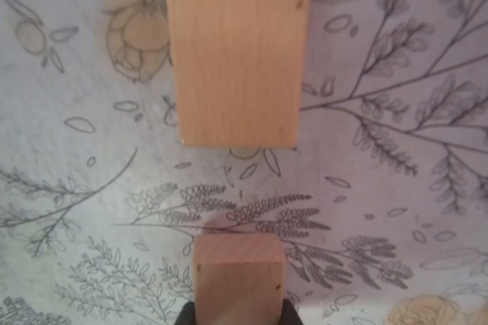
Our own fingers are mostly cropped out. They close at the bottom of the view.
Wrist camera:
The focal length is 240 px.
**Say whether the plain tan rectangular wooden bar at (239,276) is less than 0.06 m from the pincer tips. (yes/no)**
yes

